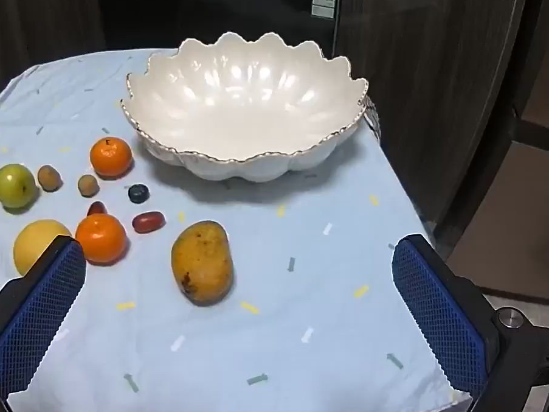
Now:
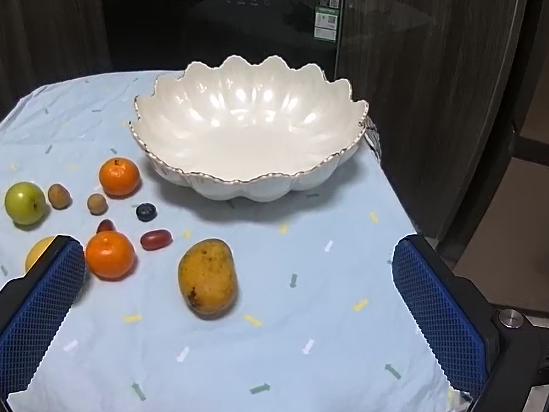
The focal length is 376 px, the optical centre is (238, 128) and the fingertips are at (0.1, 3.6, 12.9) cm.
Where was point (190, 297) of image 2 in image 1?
[184, 283]
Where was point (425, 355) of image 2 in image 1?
[426, 352]
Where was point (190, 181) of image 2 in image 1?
[184, 160]
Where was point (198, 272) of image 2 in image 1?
[193, 257]
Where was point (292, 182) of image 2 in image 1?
[290, 162]
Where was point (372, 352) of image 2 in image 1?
[373, 343]
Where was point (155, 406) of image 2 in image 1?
[150, 398]
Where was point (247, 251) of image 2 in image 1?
[243, 234]
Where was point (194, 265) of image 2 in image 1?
[189, 249]
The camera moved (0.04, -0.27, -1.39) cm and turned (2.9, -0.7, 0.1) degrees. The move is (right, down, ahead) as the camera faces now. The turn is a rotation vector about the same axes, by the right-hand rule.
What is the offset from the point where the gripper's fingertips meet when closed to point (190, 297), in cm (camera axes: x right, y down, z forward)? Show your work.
Same point in image 1: (184, 283)
Lens distortion: too large to triangulate
Estimated depth ≈ 27.1 cm
Right of the camera ≈ -3.8 cm
Down from the camera ≈ 13.2 cm
From the fingertips = (right, down, depth) − fingertips = (-3.8, 13.2, 27.1) − (0.1, 3.6, 12.9) = (-3.9, 9.6, 14.2) cm
Between the fingers? no
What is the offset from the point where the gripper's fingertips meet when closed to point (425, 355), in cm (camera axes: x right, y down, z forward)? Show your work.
Same point in image 1: (426, 352)
Lens distortion: too large to triangulate
Estimated depth ≈ 23.2 cm
Right of the camera ≈ 14.9 cm
Down from the camera ≈ 18.1 cm
From the fingertips = (right, down, depth) − fingertips = (14.9, 18.1, 23.2) − (0.1, 3.6, 12.9) = (14.8, 14.5, 10.3) cm
Between the fingers? no
